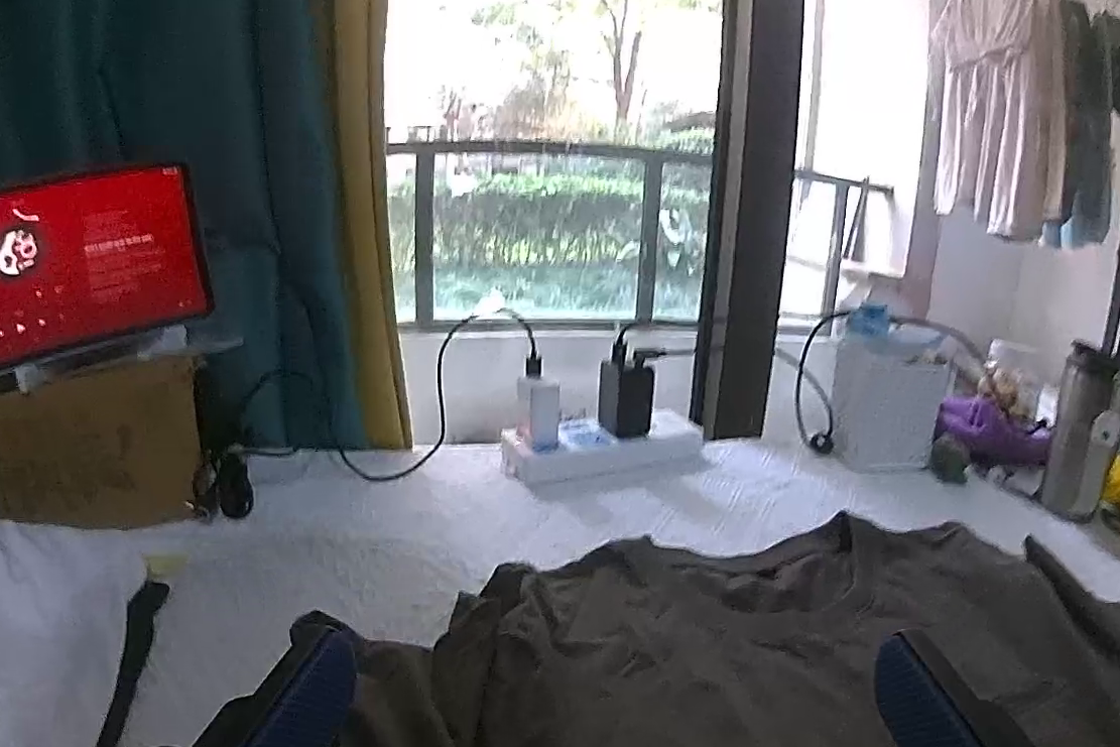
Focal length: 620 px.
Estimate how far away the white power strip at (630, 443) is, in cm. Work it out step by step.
True size ~ 19.8 cm
Endpoints: (502, 459), (702, 435)
Size in pixels = sqrt((702 - 502)**2 + (459 - 435)**2) = 201 px
Depth = focal length * true size / size in pixels = 620 * 19.8 / 201 = 61.1 cm
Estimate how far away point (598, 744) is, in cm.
28.2
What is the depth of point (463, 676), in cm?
29.8
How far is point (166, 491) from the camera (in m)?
0.40
